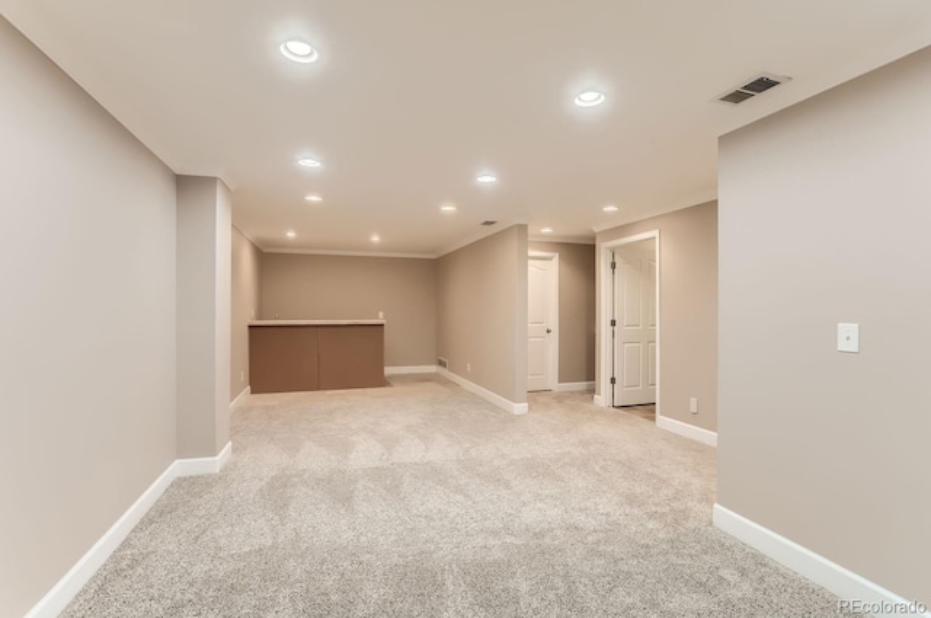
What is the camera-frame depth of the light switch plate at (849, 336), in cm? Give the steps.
Edge pixels: (848, 322), (848, 353)
True span parallel to the image plane ≈ 13.5 cm
Span in the image = 353 − 322 = 31 px
Focal length ≈ 440 px
Distance = focal length × true span ÷ span in the image = 440 × 13.5 ÷ 31 = 191.6 cm
